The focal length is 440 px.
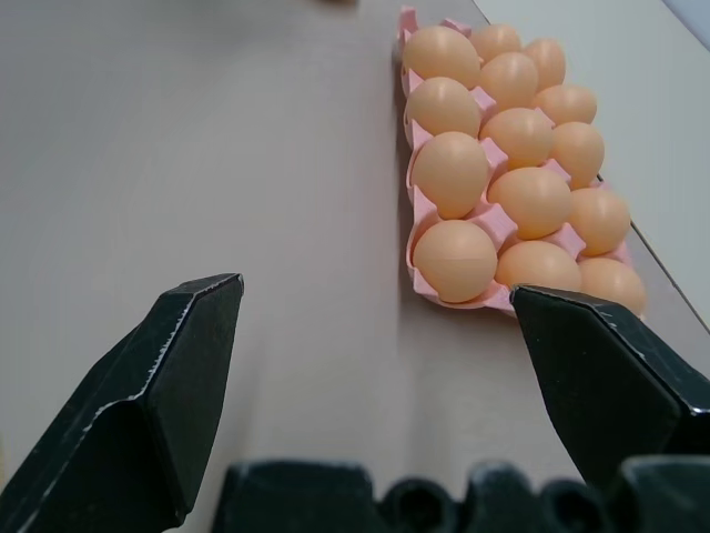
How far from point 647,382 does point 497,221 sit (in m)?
0.17

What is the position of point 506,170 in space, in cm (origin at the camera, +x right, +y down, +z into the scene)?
(8.9, -5.5, 25.2)

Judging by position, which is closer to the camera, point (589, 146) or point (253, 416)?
point (253, 416)

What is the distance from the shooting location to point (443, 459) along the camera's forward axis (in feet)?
0.60

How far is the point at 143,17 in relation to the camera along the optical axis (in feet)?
0.85

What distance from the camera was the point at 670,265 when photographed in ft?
0.99

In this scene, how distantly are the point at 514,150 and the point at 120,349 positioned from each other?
0.776ft

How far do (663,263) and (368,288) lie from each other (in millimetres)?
225

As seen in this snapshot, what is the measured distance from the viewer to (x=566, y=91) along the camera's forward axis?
0.955ft

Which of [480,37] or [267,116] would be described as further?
[480,37]

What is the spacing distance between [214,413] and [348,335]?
118 millimetres

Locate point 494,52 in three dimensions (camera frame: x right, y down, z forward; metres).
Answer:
(0.097, -0.144, 0.296)

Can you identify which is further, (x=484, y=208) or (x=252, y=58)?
(x=252, y=58)

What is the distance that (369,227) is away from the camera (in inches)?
9.37

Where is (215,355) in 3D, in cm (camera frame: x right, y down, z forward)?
(-2.6, 1.7, 8.4)

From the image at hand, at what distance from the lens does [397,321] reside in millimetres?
211

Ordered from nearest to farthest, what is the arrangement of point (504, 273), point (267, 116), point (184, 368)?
point (184, 368) → point (504, 273) → point (267, 116)

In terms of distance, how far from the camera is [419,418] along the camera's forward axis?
18.8cm

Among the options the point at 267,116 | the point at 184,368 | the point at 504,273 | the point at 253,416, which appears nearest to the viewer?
the point at 184,368

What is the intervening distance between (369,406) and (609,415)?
0.406ft

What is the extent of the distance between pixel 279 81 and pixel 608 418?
0.26 m

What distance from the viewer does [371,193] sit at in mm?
251

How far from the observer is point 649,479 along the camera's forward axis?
5.0cm
